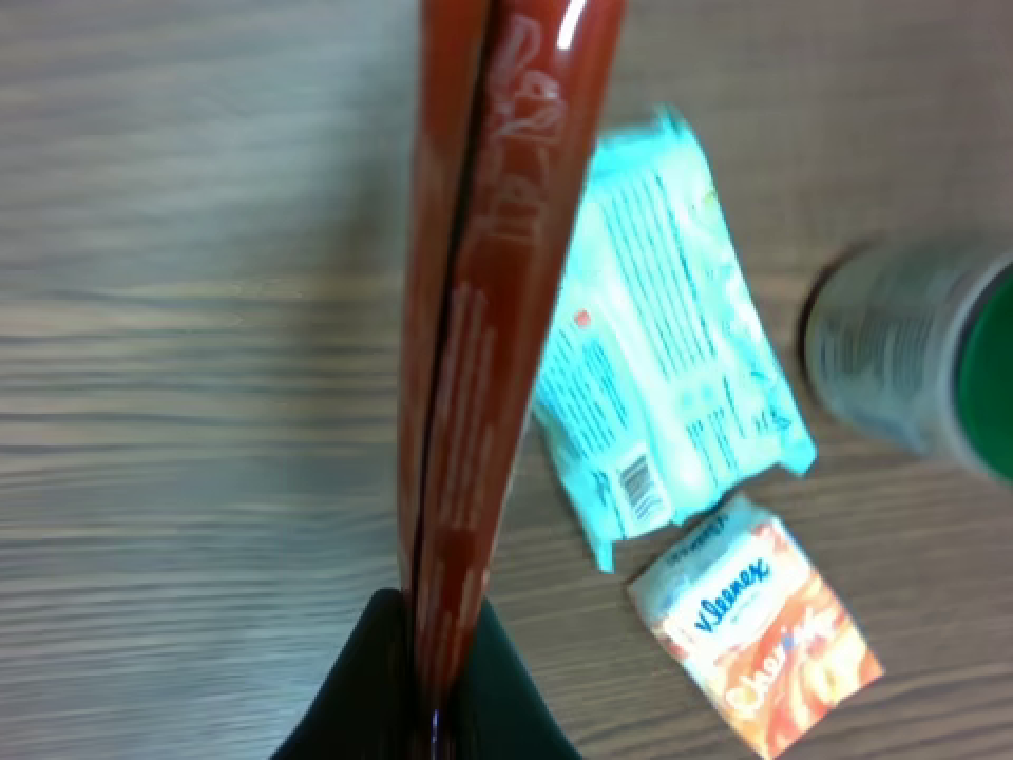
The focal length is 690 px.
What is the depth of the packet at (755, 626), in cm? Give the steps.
Physical size ≈ 7.2 cm
Edge pixels: (687, 539), (823, 714)
Apparent size = sqrt((823 - 687)^2 + (714 - 539)^2) = 222 px
Depth = focal length * physical size / apparent size = 690 * 7.2 / 222 = 22.4 cm
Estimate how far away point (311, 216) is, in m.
0.197
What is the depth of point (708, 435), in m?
0.210
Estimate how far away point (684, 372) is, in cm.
19.9
